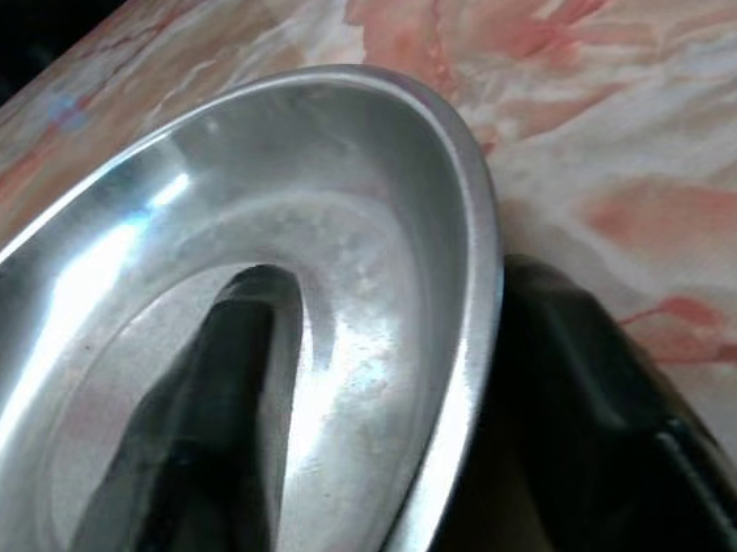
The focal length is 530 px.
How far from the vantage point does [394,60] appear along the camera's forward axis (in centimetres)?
20.4

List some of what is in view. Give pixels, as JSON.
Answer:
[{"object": "plate", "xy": [225, 275]}]

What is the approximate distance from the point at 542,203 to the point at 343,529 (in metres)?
0.086

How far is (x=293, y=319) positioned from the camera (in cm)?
10.8

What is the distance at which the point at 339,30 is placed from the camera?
0.257 metres

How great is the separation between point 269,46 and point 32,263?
17.6 cm

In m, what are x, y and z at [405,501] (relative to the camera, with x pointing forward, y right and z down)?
(0.068, 0.005, 0.030)

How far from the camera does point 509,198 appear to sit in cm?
13.2

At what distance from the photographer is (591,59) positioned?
0.487 feet

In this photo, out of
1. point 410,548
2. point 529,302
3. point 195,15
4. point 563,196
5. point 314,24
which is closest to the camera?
point 410,548

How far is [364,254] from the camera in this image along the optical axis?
14.6 centimetres

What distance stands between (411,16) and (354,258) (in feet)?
0.432

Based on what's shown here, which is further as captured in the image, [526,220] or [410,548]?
[526,220]

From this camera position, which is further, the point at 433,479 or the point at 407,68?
the point at 407,68

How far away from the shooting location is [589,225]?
0.116 m

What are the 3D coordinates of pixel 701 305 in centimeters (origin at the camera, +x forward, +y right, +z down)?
(9.3, 6.0, 0.5)

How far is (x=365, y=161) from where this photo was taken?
14.7 cm

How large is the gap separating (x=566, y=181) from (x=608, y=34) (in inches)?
2.26
